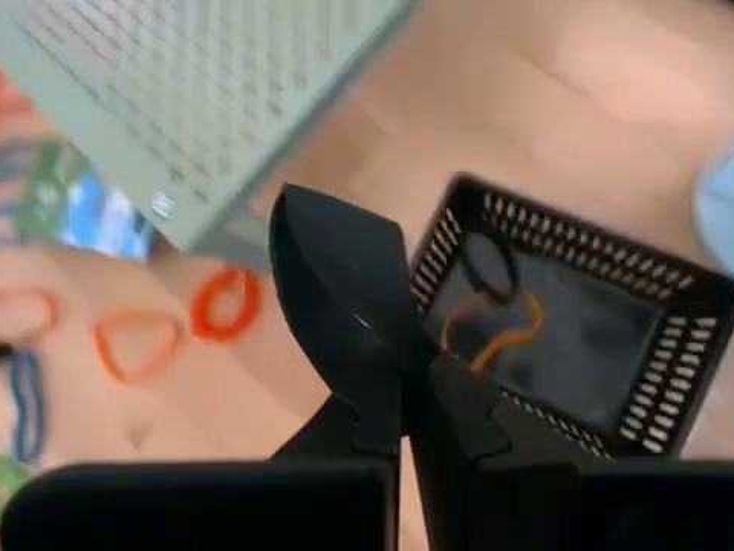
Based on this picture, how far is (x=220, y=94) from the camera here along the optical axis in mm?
214

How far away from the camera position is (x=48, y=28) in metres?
0.238

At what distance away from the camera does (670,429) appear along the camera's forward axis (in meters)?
0.247

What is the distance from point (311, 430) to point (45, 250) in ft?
1.310

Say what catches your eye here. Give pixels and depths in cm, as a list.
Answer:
- black basket (575, 331): 30.1 cm

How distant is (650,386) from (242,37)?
10.87 inches

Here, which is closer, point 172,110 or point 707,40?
point 172,110

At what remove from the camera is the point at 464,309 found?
12.38 inches

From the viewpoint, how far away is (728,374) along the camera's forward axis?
28.6 centimetres

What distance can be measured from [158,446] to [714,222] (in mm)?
381

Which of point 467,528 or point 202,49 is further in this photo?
point 202,49

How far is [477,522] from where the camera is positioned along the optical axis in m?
0.061

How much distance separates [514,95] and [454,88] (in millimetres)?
40

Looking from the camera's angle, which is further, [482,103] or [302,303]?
[482,103]

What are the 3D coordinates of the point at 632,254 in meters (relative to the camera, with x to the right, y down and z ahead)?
(0.138, -0.011, 0.261)

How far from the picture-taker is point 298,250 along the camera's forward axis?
0.348 ft

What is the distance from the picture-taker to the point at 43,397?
0.361 metres

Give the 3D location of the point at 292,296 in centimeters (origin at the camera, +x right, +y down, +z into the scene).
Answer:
(-1.6, 0.4, 10.6)
